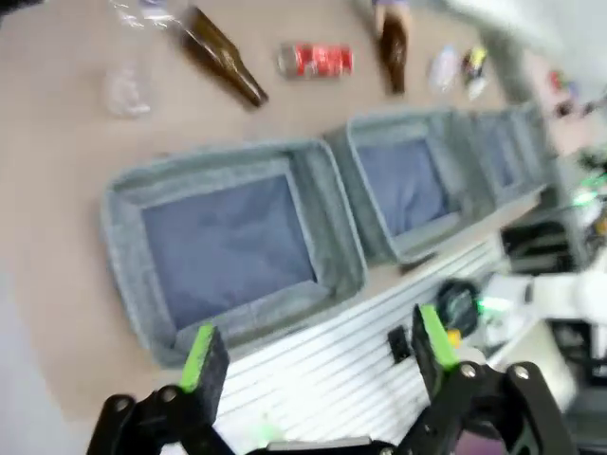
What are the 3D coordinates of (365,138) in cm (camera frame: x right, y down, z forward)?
(10.3, -15.6, 55.2)

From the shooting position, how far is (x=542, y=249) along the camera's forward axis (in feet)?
6.599

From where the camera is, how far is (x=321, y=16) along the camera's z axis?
0.568m

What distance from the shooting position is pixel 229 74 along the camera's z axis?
433 millimetres

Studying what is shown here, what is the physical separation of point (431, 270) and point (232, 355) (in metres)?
0.582

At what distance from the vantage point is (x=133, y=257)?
1.213 feet

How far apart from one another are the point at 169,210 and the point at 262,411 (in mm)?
397

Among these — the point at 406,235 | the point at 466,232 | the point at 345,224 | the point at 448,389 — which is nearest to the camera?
the point at 448,389

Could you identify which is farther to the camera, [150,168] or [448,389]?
[150,168]

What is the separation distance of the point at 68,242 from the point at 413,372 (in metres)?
0.740

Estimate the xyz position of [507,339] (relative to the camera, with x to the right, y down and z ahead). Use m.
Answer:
(0.604, 0.316, 0.858)

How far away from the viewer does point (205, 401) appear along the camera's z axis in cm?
10.8

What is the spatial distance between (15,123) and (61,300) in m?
0.241

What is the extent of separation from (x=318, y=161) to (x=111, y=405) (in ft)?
1.309

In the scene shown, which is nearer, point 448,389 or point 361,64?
point 448,389

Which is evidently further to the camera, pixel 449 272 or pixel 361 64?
pixel 449 272

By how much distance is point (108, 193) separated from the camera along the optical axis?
12.32 inches

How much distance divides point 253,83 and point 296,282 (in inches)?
11.19

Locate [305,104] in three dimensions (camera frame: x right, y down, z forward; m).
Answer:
(0.004, -0.204, 0.524)

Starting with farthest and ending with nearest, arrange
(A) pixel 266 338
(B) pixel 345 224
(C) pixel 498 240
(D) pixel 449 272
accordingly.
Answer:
(C) pixel 498 240 > (D) pixel 449 272 > (B) pixel 345 224 > (A) pixel 266 338

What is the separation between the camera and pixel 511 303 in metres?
0.773

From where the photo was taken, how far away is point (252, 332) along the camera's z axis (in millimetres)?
420

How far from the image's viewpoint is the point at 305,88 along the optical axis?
1.731ft
